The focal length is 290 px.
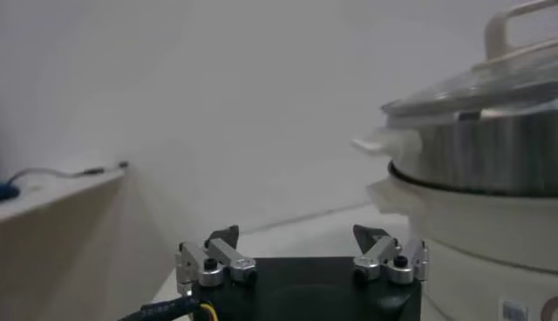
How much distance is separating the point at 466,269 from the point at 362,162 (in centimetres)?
40.9

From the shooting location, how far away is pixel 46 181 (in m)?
0.588

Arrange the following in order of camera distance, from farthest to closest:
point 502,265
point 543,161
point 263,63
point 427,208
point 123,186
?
1. point 123,186
2. point 263,63
3. point 427,208
4. point 502,265
5. point 543,161

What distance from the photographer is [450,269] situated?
0.262m

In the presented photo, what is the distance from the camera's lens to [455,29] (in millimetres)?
588

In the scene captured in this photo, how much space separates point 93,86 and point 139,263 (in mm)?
420

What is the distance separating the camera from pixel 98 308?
2.345ft

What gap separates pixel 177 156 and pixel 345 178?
38.2 cm

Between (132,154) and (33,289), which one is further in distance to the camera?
(33,289)

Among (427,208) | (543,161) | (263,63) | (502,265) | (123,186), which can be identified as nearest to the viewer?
(543,161)

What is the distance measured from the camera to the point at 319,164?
0.646m

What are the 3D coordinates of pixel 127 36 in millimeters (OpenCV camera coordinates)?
(-318, -270, 599)

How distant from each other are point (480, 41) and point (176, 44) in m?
0.635

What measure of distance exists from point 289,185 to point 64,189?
0.425 meters

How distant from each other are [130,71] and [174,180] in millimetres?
252

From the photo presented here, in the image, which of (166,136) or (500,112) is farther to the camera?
(166,136)

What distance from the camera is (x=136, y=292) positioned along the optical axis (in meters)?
0.708

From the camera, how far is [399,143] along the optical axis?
0.254 m

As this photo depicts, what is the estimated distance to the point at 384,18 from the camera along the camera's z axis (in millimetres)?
587

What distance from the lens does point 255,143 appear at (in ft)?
2.095

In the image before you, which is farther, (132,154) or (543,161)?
(132,154)

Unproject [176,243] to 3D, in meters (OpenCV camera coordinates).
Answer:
(-0.245, 0.187, 0.685)

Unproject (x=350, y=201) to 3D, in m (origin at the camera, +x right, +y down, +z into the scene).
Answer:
(0.165, 0.082, 0.659)
